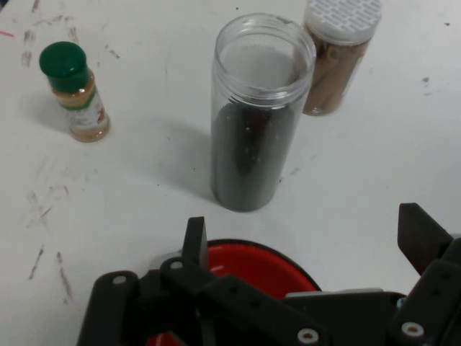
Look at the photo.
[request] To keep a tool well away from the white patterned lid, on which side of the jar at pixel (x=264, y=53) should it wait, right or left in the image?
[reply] Left
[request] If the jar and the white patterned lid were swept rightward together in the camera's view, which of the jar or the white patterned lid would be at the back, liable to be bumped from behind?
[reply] The jar
